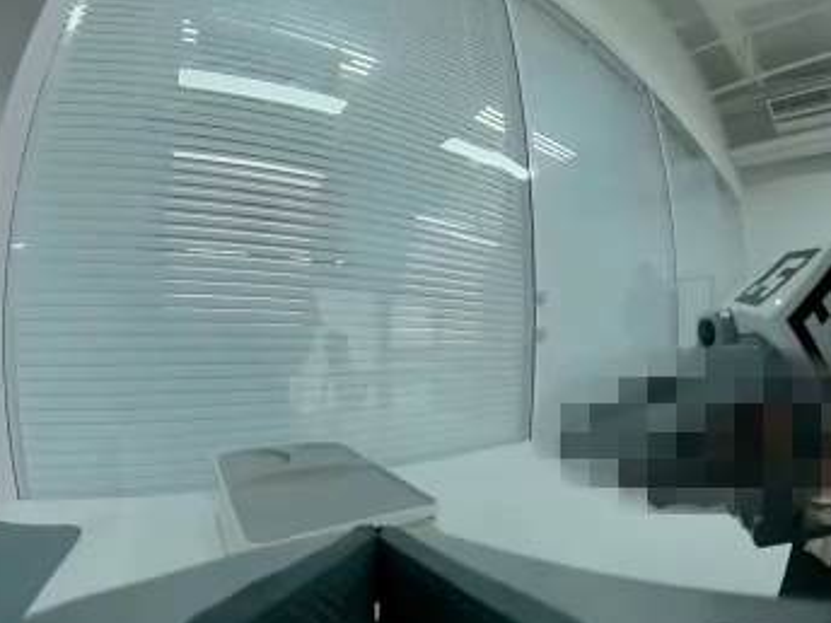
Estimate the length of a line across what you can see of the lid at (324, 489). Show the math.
Physical size ≈ 21.2 cm
Endpoints: (218, 501), (406, 480)
Size in the image = √((406 − 218)² + (501 − 480)²) = 189 px
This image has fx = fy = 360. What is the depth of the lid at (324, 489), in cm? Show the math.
Depth = focal length × physical size / size in the image = 360 × 21.2 / 189 = 40.4 cm
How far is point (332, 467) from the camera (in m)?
0.46
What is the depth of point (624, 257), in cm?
108.9
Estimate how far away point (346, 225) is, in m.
0.64
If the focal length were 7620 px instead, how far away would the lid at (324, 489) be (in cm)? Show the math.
Depth = focal length × physical size / size in the image = 7620 × 21.2 / 189 = 854.7 cm
